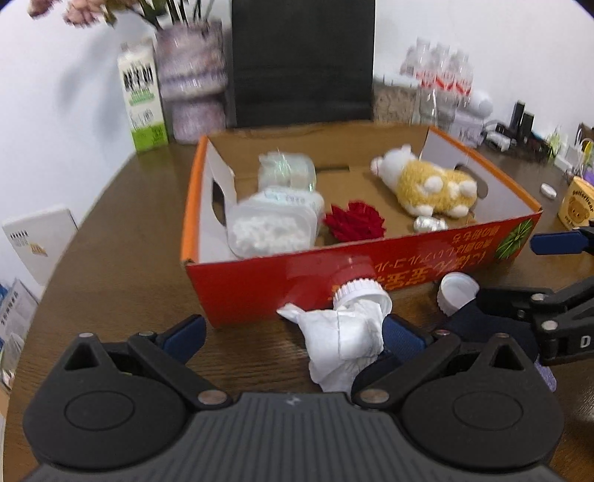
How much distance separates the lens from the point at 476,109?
520 mm

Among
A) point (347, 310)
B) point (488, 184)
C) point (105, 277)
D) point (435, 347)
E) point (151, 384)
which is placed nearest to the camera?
point (151, 384)

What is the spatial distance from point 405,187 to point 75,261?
383 millimetres

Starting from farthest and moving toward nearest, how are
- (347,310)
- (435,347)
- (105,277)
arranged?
(105,277)
(347,310)
(435,347)

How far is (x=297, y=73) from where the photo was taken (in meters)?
0.419

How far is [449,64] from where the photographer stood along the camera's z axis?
473 mm

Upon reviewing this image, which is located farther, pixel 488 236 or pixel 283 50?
pixel 283 50

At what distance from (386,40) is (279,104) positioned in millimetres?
308

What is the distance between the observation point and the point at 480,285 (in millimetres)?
219

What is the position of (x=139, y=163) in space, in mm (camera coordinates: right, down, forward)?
(-282, -153, 430)

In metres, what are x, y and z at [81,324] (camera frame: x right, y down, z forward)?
(-0.193, 0.069, 0.189)

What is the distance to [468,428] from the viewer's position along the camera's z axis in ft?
0.133

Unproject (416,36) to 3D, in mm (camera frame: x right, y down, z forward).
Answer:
(280, -488, 451)

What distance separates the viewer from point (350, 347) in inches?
6.03

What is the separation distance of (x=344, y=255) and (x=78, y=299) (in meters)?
0.253

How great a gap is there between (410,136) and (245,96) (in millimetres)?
289

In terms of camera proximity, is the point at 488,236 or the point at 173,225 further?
the point at 173,225

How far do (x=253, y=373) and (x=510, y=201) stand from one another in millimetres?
308

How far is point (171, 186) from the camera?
359mm

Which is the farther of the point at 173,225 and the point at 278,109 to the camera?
the point at 278,109

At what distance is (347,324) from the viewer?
0.163 metres

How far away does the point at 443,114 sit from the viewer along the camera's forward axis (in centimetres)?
48.1

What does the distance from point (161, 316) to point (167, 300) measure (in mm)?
17
